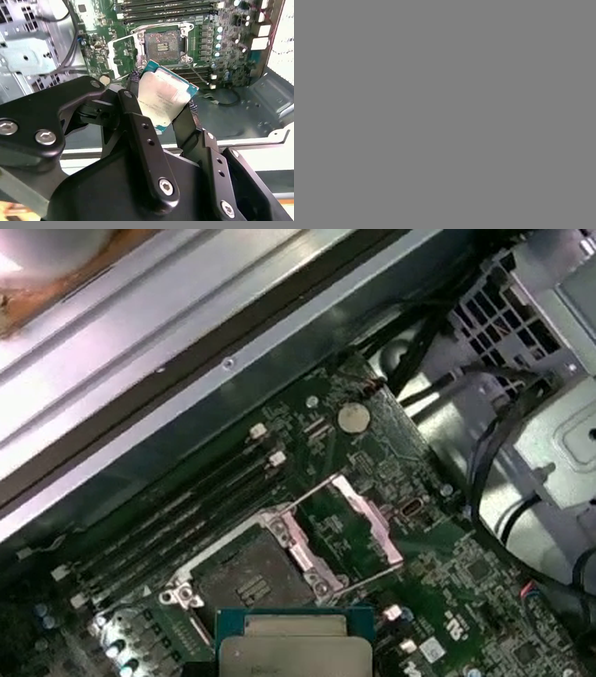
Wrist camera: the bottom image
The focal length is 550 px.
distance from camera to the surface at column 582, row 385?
27.9 cm
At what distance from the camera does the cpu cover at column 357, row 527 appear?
34.8 cm
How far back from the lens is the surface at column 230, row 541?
34.1 cm
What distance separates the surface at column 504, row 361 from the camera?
34.6 cm
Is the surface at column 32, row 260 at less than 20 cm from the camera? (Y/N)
N
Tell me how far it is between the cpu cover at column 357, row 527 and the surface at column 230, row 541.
8.0 cm
